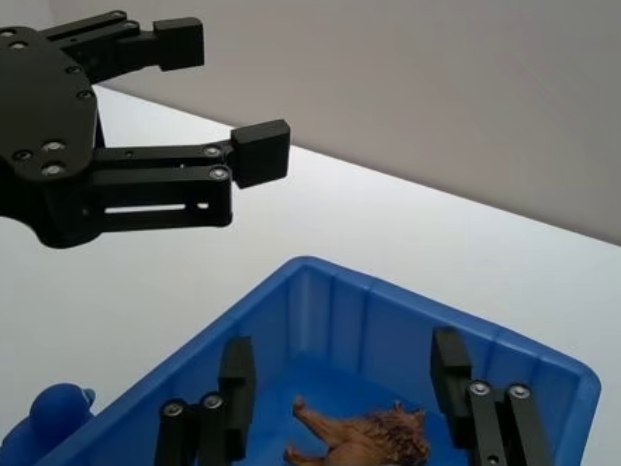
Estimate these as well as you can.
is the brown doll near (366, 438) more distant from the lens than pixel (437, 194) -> no
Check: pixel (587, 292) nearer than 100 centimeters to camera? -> yes
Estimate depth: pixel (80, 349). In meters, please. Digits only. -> 0.380
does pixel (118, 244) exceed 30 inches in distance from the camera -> no
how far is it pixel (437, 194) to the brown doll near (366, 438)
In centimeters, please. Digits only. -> 33.5
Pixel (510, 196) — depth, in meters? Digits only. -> 0.544
